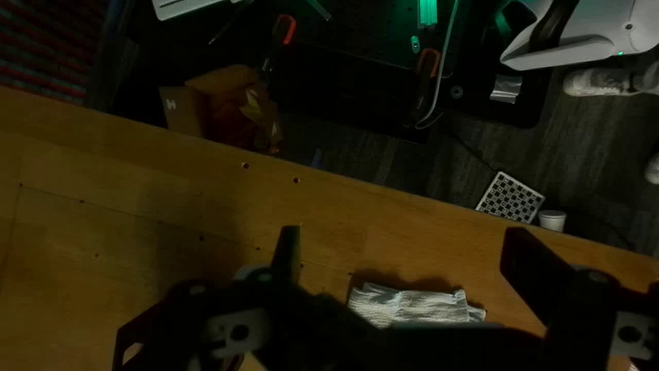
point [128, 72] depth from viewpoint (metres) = 1.6
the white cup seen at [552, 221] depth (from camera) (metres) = 1.3
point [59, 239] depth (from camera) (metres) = 0.6
